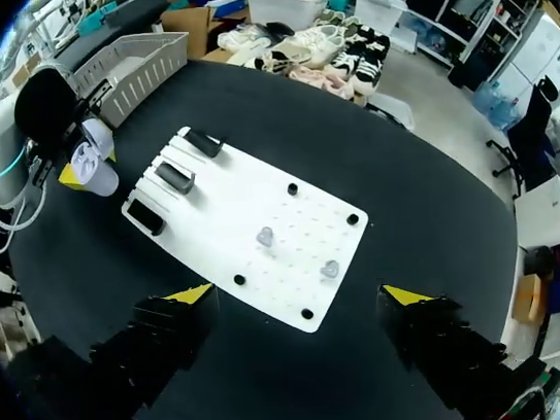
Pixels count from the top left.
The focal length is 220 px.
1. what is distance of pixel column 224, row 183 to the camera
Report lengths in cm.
The camera is 26.5 cm from pixel column 224, row 183.
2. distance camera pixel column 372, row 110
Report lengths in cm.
About 111.5 cm.
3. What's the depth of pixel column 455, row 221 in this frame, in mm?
The camera is 264 mm from pixel column 455, row 221.
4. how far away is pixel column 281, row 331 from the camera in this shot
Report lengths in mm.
Pixel column 281, row 331 sits about 215 mm away.
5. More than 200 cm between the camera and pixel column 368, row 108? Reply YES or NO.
NO.
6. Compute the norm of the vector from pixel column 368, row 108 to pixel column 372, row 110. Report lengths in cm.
Roughly 3.9 cm.
